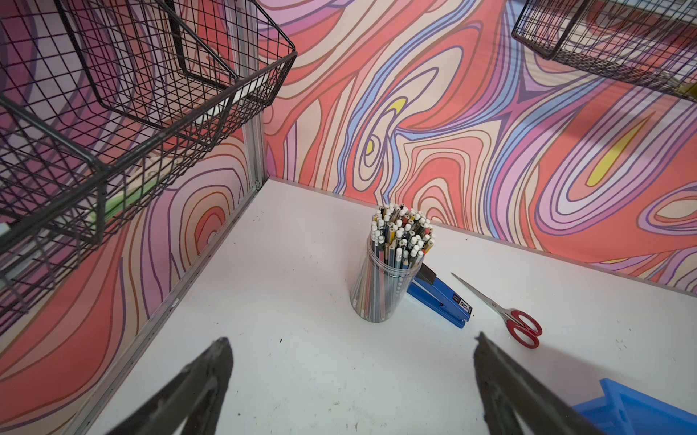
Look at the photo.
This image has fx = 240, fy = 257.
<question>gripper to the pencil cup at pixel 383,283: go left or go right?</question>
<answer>Right.</answer>
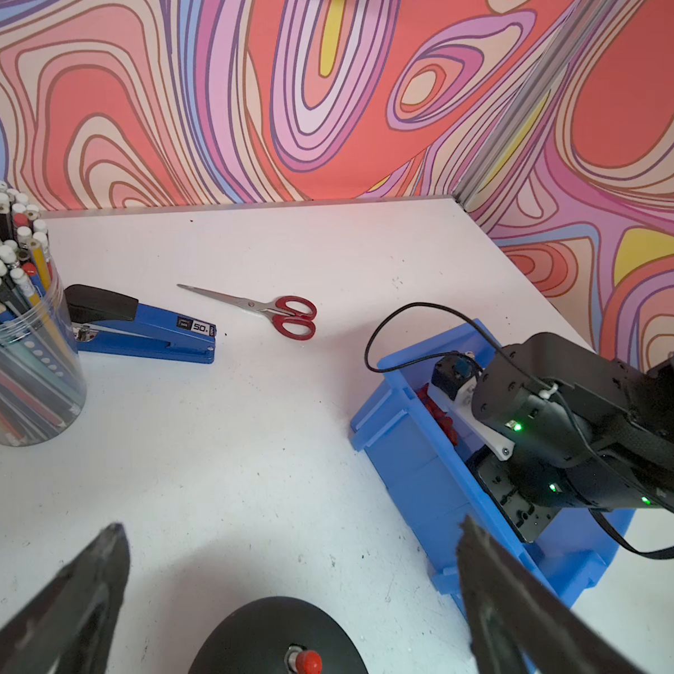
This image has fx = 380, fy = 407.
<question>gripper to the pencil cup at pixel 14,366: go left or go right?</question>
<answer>Left.</answer>
